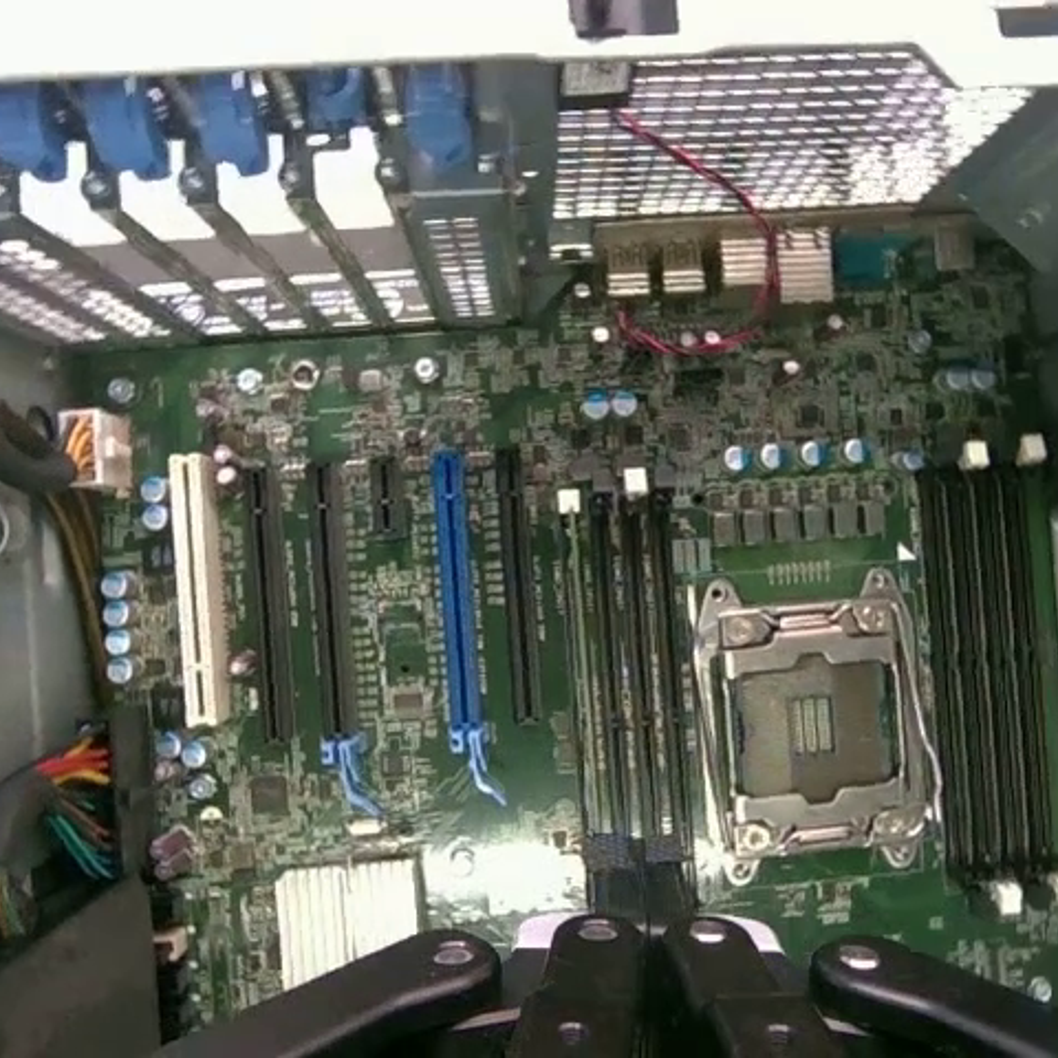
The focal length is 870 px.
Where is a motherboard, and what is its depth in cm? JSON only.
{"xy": [492, 616], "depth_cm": 29.3}
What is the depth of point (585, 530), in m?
0.293
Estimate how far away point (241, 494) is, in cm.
28.6
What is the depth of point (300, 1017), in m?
0.079
